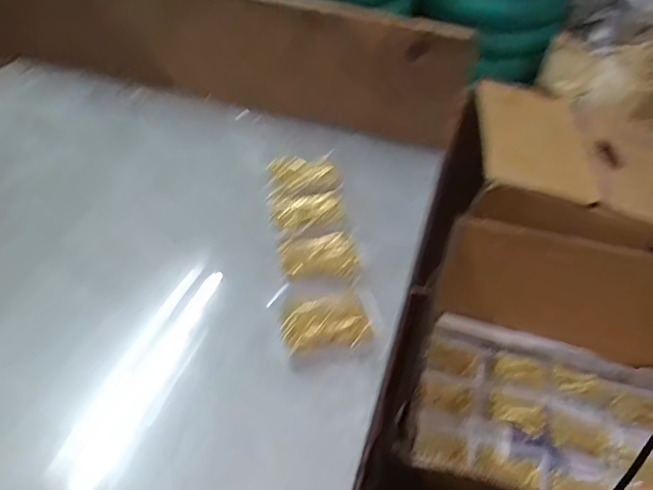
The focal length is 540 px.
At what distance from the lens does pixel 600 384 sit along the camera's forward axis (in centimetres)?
77.5

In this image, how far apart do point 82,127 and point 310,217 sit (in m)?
0.296

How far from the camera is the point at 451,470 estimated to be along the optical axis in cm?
44.1

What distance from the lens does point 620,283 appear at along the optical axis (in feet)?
2.210

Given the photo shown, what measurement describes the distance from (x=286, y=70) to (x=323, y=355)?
504mm

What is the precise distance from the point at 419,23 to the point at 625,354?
530mm

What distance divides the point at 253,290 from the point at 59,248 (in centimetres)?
19.7

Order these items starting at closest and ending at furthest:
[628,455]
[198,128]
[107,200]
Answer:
[107,200]
[198,128]
[628,455]

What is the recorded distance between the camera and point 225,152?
0.615 metres

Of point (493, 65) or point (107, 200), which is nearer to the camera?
point (107, 200)

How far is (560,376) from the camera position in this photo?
773 millimetres

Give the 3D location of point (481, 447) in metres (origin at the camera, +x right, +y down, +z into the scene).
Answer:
(0.194, 0.253, 0.678)

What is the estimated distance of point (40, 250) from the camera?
1.649ft

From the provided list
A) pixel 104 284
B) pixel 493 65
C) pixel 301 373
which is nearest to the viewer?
pixel 301 373

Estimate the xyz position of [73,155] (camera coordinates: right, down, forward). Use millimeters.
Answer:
(-276, -97, 591)

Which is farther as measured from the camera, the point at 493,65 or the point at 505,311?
the point at 493,65

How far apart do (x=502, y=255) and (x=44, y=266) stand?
0.519 meters

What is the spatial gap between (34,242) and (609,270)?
2.105ft

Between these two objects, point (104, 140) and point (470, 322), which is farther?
point (470, 322)

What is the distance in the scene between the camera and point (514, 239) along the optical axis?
2.187ft

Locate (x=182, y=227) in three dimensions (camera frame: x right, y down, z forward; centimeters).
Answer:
(-14.0, -1.7, 52.7)

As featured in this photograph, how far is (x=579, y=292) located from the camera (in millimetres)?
697

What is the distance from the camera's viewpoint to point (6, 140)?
23.99 inches
